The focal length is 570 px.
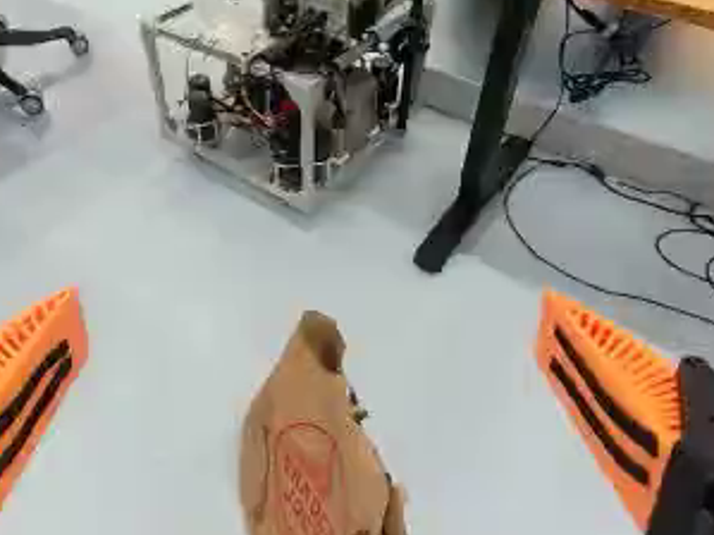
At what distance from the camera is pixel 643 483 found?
13.7 cm

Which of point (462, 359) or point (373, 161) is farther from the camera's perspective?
point (373, 161)

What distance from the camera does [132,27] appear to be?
2.048 m

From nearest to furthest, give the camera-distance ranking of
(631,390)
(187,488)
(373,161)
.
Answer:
(631,390), (187,488), (373,161)

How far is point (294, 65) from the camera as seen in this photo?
3.669ft

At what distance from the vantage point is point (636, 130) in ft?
4.831

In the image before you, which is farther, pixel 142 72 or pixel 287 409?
pixel 142 72

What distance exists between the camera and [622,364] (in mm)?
151

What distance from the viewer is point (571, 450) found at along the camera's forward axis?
107.3cm

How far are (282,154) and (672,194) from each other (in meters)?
1.014

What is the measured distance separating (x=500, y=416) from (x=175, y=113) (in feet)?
3.685

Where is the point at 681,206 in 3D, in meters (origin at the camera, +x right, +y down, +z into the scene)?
(0.818, -0.161, 1.500)

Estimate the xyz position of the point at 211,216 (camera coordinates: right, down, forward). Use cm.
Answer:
(-36.3, -12.9, 138.9)

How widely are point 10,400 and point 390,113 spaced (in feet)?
4.824

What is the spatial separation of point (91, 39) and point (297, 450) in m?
1.834

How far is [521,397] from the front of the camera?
1.130 meters

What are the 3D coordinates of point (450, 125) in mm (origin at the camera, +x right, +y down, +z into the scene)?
(274, -425, 1680)

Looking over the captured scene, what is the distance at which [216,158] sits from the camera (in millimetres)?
1421

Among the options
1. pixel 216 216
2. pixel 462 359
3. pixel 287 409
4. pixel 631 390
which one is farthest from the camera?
pixel 216 216

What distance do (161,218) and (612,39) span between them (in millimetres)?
1143

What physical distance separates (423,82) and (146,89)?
2.946 feet

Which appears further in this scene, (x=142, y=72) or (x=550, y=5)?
(x=142, y=72)

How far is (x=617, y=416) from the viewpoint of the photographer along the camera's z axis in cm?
14.6
